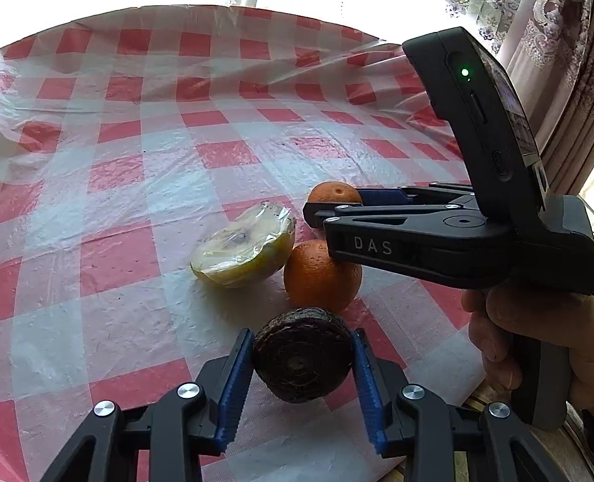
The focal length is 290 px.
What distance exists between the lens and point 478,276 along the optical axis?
8.2 cm

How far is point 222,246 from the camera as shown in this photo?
0.502 feet

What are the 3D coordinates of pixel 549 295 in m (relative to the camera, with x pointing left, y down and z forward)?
(-0.092, 0.017, 0.074)

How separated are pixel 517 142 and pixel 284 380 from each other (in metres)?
0.12

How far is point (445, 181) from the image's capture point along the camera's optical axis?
1.189 feet

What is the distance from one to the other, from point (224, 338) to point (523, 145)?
16.2 centimetres

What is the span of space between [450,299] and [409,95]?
1.608ft

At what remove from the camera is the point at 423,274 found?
0.328 ft

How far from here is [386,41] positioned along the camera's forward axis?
54.9 centimetres

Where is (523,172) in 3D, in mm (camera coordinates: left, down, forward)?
(-74, -24, 72)

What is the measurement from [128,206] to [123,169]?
2.46 inches

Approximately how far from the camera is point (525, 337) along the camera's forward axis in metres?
0.10

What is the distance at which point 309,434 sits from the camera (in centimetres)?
11.5

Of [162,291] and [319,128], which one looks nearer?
[162,291]

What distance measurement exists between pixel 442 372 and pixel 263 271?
0.13 metres

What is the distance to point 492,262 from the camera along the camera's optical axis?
0.08m

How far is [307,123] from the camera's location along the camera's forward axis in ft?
1.28

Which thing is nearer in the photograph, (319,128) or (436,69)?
(436,69)

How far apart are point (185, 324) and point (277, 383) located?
2.67 inches

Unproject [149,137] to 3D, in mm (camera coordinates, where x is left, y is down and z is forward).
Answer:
(170, -123, 290)

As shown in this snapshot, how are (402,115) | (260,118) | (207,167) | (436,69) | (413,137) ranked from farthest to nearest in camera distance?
(402,115), (413,137), (260,118), (207,167), (436,69)

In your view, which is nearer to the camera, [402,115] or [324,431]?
[324,431]

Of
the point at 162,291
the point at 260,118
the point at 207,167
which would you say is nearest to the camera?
the point at 162,291
